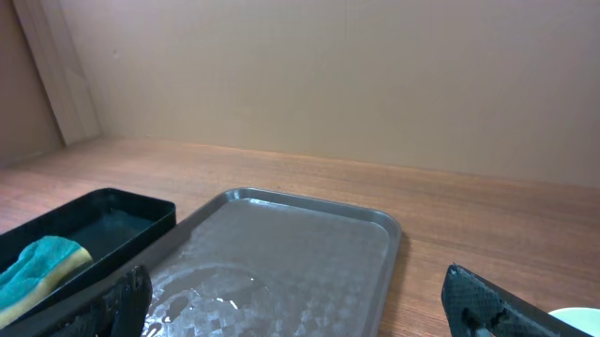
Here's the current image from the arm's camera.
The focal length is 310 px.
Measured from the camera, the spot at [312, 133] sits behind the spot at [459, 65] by six inches.
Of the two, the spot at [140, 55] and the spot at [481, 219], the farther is the spot at [140, 55].
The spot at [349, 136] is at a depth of twenty-five inches.
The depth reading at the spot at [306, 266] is fourteen inches.
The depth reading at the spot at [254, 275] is fourteen inches.
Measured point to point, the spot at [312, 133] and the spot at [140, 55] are twenty inches apart.
